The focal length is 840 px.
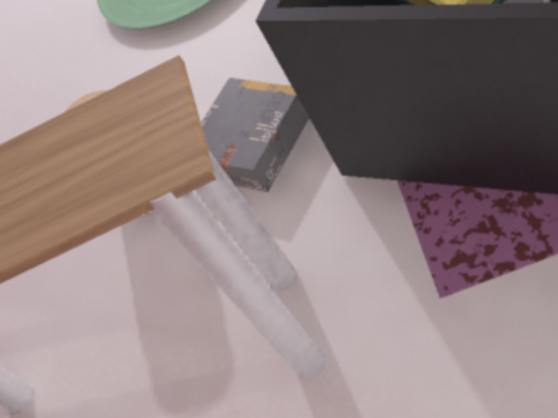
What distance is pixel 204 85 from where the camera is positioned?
788 millimetres

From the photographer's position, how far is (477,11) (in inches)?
18.15

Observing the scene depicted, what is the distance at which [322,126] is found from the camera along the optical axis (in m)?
0.609

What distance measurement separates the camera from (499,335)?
536mm

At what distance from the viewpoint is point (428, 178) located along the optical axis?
24.26 inches

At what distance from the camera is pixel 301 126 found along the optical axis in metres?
0.702
